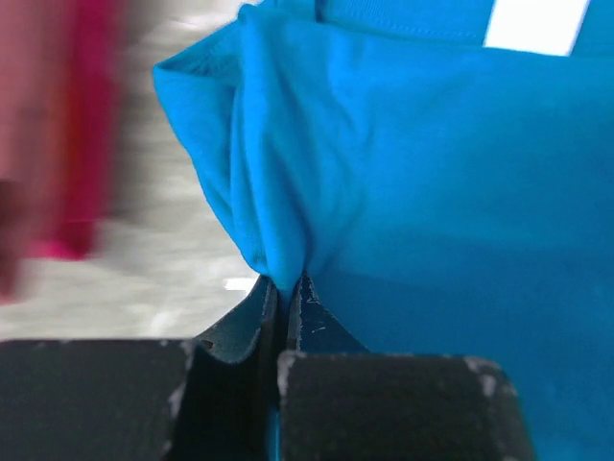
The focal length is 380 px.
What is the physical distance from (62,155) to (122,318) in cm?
9.4

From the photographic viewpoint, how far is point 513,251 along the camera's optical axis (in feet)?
0.44

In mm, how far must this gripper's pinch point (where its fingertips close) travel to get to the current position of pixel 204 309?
65

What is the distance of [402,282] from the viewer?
0.473 feet

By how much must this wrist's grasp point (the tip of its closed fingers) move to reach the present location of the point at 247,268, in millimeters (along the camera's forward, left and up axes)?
(30, 22, 1)

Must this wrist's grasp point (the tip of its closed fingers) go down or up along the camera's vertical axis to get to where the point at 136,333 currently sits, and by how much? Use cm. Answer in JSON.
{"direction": "down", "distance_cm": 3.9}

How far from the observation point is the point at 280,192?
133 mm

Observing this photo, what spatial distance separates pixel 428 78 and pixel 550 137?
0.05m

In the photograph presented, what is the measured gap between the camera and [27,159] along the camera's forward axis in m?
0.15

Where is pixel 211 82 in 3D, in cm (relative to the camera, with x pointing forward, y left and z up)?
(14.5, 3.6, 5.8)

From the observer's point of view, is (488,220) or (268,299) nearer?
(268,299)

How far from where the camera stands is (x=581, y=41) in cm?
12.1

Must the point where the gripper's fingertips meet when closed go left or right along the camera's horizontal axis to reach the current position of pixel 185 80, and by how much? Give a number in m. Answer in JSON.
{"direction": "left", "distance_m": 0.041}

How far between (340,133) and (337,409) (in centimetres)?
12.4

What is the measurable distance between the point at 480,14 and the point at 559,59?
0.03m

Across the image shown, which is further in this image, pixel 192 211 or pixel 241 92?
pixel 192 211

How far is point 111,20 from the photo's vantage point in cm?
17.5

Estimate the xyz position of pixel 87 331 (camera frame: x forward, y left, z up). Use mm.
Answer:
(222, 130, -59)

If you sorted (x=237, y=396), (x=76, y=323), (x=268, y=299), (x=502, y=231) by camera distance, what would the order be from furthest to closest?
(x=76, y=323) > (x=502, y=231) > (x=268, y=299) > (x=237, y=396)

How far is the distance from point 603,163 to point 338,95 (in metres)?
0.09

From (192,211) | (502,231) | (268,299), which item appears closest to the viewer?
(268,299)

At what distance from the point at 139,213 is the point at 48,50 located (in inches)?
3.16

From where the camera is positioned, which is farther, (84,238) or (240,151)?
(84,238)

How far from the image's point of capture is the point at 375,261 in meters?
0.15

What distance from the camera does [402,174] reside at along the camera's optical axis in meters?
0.14

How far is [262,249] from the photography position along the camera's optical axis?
13.2 centimetres

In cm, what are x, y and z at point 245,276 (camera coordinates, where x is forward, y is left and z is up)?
(18.0, 2.9, -2.1)
